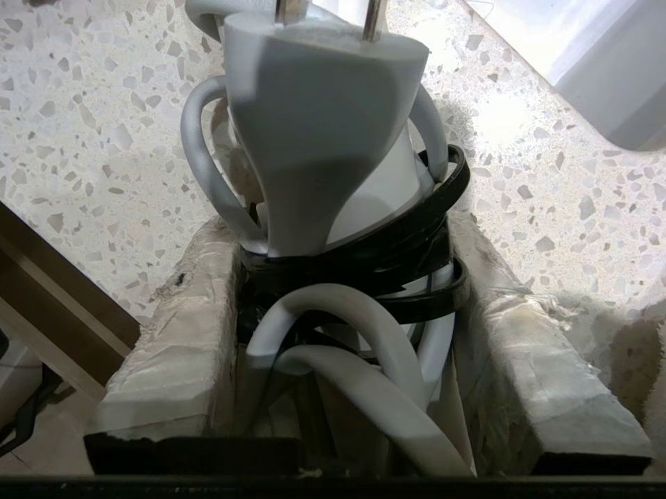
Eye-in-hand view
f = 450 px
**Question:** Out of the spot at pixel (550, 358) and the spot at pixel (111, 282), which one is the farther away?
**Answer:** The spot at pixel (111, 282) is further away.

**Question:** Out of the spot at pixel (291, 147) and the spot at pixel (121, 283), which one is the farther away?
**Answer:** The spot at pixel (121, 283) is further away.

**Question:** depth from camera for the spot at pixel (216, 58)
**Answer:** I'd estimate 5.1 in.

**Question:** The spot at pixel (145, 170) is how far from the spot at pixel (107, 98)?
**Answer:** Straight line: 1.0 in.

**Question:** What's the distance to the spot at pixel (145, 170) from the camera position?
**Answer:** The camera is 5.3 in from the spot at pixel (145, 170).

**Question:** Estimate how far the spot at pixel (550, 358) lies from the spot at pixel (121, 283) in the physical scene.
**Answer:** Around 4.8 in.

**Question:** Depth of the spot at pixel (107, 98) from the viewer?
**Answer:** Estimated at 5.2 in.

